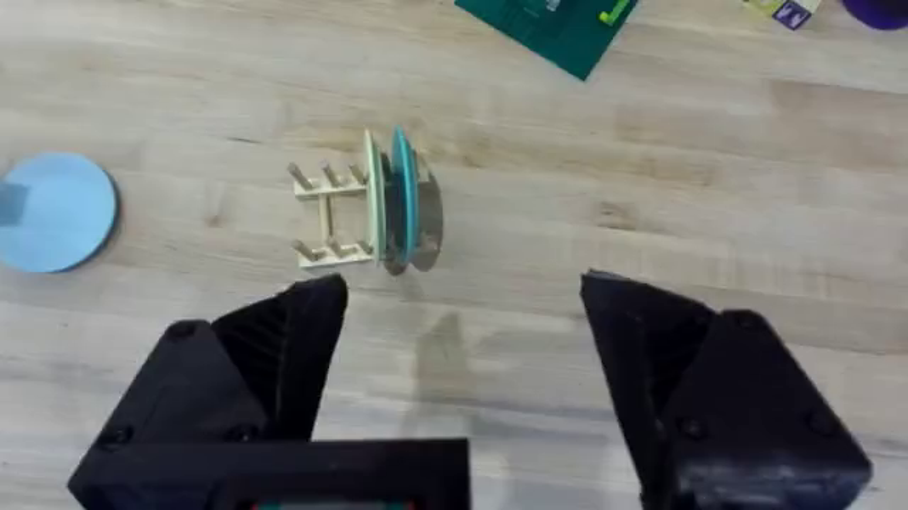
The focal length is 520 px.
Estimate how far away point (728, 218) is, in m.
0.509
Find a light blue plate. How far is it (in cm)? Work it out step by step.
Location: (58, 193)
Opposite edges: (58, 153), (58, 269)
Size in the image = 269 - 153 = 116 px
Physical size ≈ 11.4 cm
Distance from the camera = focal length × physical size / size in the image = 520 × 11.4 / 116 = 51.1 cm
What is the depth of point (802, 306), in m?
0.494
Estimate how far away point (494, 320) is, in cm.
48.2
